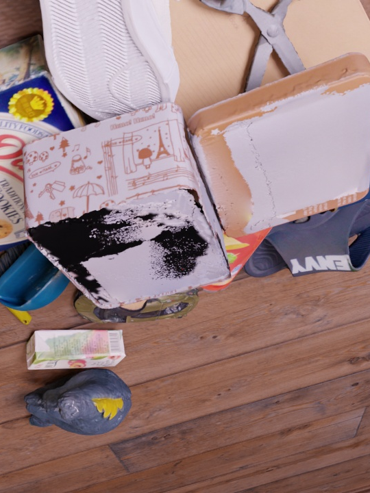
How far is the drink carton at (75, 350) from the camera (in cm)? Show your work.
Endpoints: (25, 350), (124, 346)
Physical size ≈ 13.1 cm
Size in the image = √((124 - 25)² + (350 - 346)²) = 99 px
Focal length ≈ 630 px
Depth = focal length × physical size / size in the image = 630 × 13.1 / 99 = 83.4 cm
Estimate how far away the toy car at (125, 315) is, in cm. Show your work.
Endpoints: (73, 306), (196, 305)
Physical size ≈ 15.2 cm
Size in the image = √((196 - 73)² + (306 - 305)²) = 123 px
Depth = focal length × physical size / size in the image = 630 × 15.2 / 123 = 77.9 cm
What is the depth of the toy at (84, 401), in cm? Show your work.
Endpoints: (30, 424), (129, 388)
Physical size ≈ 14.8 cm
Size in the image = √((129 - 30)² + (424 - 388)²) = 105 px
Depth = focal length × physical size / size in the image = 630 × 14.8 / 105 = 88.8 cm
